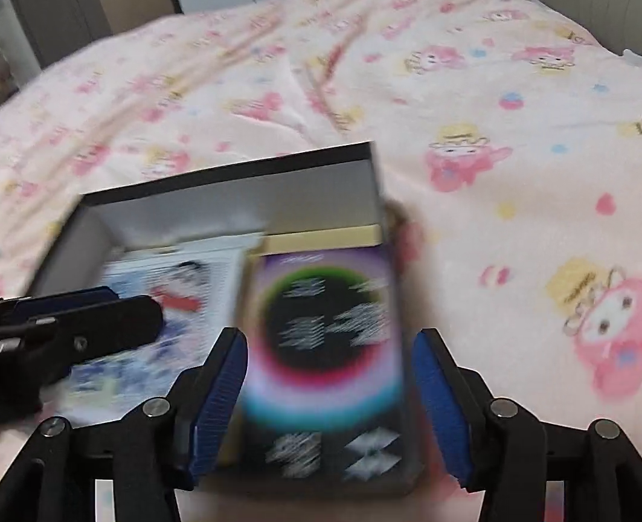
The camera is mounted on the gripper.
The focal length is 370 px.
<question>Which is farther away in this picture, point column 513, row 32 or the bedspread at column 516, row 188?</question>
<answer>point column 513, row 32</answer>
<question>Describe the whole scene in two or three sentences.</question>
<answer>An open box with a dark rim sits on a pale fabric printed with pink cartoon characters. Inside it are a dark item with a colourful ring design and a lighter item with a printed picture. Black gripper fingers with blue pads reach in from the bottom of the view, and another black mechanical part shows at the left.</answer>
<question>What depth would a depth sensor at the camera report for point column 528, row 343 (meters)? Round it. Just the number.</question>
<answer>0.21</answer>
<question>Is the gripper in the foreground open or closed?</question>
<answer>Open</answer>
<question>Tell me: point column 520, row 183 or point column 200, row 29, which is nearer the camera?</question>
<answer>point column 520, row 183</answer>
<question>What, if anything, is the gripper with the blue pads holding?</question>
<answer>Nothing</answer>
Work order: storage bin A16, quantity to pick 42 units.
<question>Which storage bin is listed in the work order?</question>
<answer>A16</answer>
